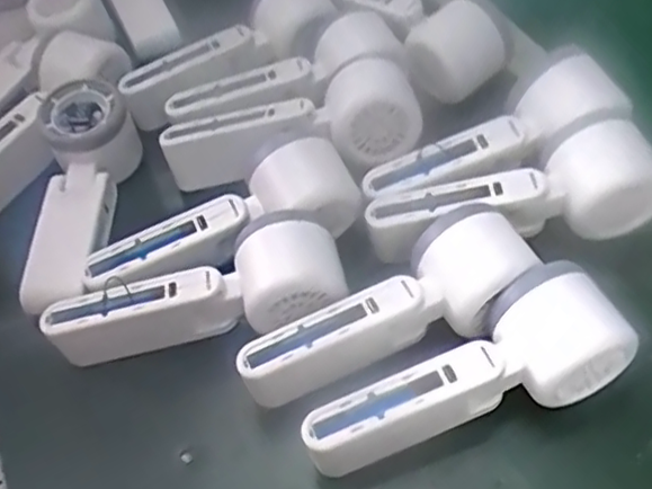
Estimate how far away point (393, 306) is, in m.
0.36
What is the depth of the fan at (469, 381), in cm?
35.8
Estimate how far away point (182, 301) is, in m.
0.37
